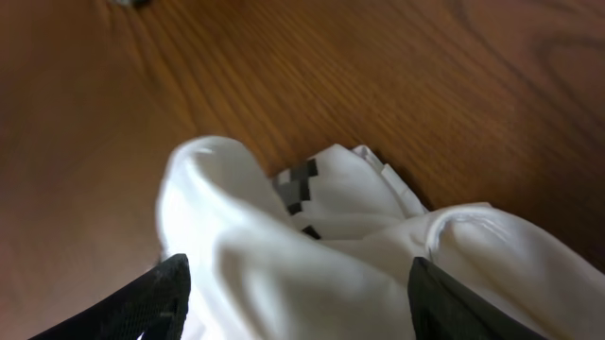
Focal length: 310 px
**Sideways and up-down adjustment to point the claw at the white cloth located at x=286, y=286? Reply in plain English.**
0.8 cm left and 7.1 cm down to line up with the white cloth.

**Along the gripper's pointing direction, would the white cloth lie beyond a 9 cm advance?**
no

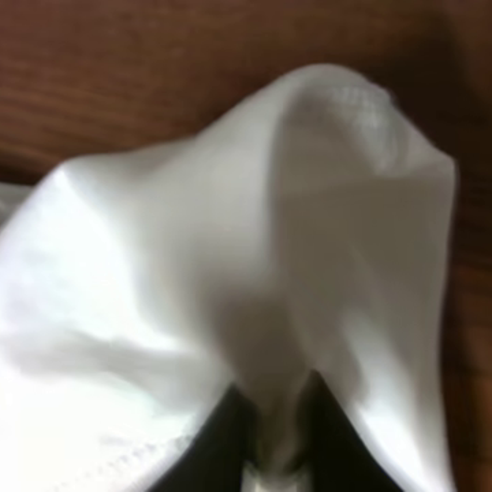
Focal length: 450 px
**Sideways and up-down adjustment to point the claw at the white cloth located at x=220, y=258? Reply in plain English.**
1.7 cm left and 1.5 cm up to line up with the white cloth.

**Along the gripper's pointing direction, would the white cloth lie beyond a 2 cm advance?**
yes

